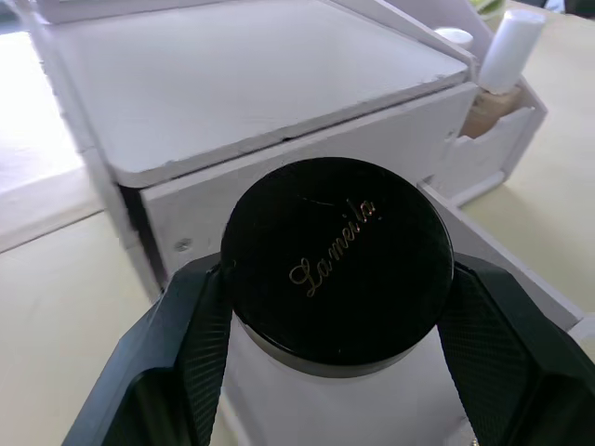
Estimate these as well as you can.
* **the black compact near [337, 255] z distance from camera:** 0.080 metres
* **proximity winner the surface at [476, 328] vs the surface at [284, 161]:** the surface at [476, 328]
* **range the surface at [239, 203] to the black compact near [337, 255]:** 0.025 metres
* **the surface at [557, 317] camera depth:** 0.156 metres
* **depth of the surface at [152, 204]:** 0.105 metres
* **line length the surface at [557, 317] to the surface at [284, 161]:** 0.136 metres
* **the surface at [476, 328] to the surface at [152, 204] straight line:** 0.088 metres
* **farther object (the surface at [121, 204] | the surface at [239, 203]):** the surface at [121, 204]
